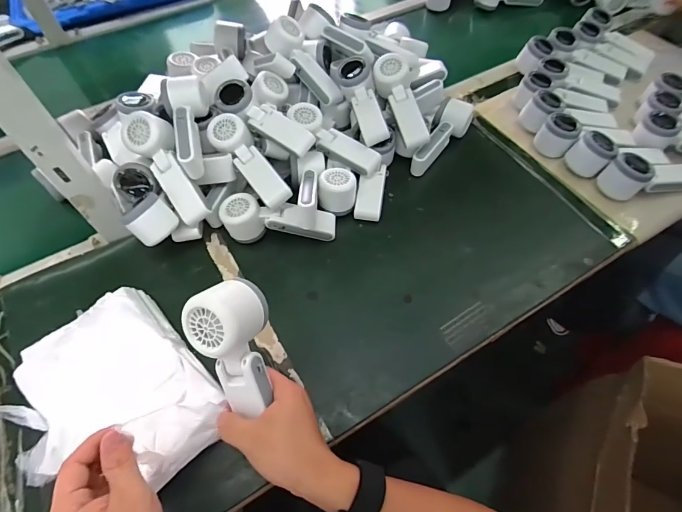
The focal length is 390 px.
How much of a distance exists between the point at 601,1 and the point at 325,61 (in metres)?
0.692

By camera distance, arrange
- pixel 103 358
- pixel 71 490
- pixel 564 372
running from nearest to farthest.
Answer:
pixel 71 490
pixel 103 358
pixel 564 372

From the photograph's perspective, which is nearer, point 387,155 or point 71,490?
point 71,490

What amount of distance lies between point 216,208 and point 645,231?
648 mm

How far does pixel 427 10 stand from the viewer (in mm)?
975

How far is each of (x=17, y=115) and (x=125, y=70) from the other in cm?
76.6

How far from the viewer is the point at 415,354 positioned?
0.484 meters

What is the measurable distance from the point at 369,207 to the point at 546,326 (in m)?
0.936

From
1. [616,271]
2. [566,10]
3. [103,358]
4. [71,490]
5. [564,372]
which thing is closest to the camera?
[71,490]

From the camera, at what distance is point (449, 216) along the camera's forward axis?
614 mm

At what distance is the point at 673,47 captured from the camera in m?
0.867

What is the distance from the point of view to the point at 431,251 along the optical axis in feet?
1.907

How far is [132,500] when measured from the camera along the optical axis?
0.959 feet

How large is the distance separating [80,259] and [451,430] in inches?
36.14

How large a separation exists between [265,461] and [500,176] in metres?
0.555

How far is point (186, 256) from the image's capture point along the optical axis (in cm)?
57.1

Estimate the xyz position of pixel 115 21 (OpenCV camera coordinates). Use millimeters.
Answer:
(-563, -587, 980)

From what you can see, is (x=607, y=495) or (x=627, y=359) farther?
(x=627, y=359)

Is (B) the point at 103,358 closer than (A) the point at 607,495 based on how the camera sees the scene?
Yes

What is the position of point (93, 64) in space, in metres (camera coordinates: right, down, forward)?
(-0.628, -0.485, 0.993)

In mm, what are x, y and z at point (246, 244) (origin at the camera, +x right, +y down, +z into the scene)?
(-140, -18, 578)

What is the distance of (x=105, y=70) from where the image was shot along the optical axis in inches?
40.01

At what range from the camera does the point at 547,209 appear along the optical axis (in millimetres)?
616
